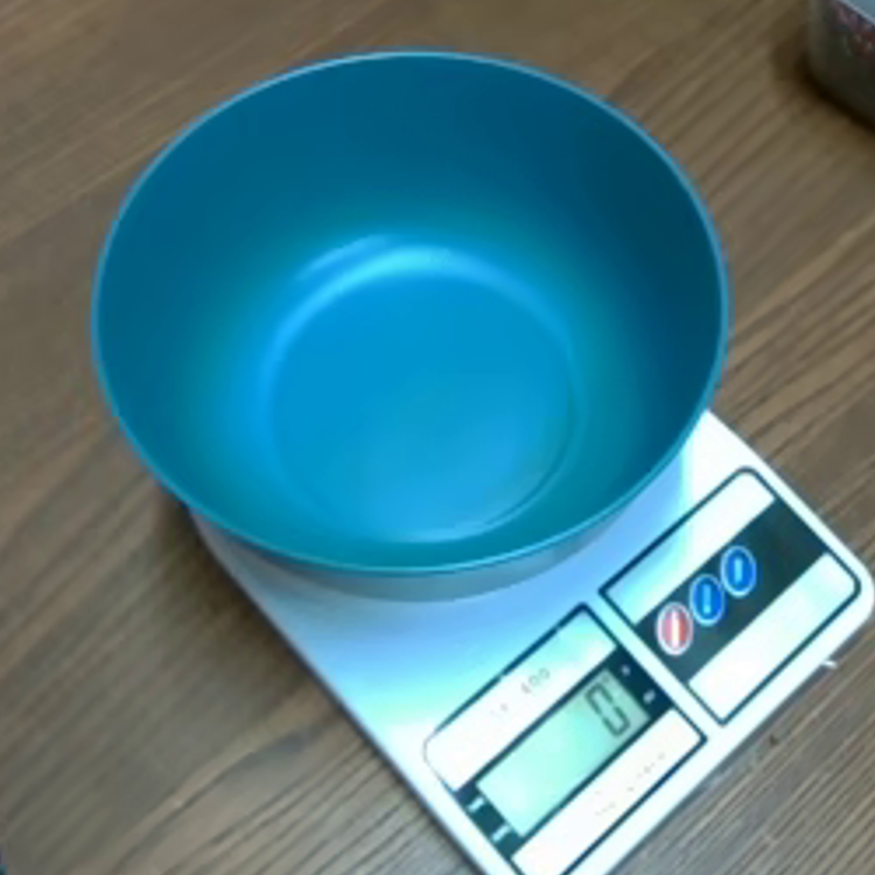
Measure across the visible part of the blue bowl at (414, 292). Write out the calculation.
Physical size ≈ 16.6 cm
Edges: (96, 313), (726, 313)
Size in the image = 726 − 96 = 630 px
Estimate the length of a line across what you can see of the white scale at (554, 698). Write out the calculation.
Physical size ≈ 15.0 cm
Edges: (370, 737), (726, 432)
Size in the image = √((726 − 370)² + (737 − 432)²) = 469 px
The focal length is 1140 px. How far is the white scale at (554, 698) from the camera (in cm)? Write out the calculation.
Depth = focal length × physical size / size in the image = 1140 × 15.0 / 469 = 36.5 cm
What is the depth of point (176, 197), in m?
0.321
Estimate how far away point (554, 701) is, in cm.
33.8
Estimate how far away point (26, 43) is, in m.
0.472
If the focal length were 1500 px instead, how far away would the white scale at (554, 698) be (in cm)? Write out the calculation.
Depth = focal length × physical size / size in the image = 1500 × 15.0 / 469 = 48.0 cm
